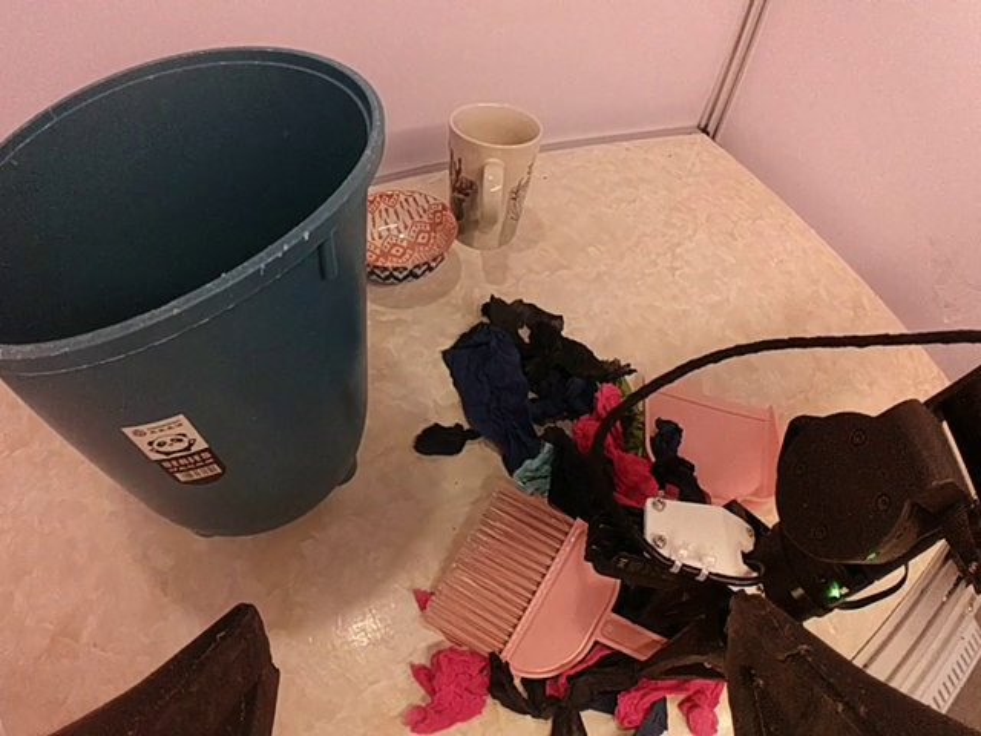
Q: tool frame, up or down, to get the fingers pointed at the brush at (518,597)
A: down
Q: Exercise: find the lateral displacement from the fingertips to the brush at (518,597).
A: right by 1.8 centimetres
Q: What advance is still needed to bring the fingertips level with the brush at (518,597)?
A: 18.4 centimetres
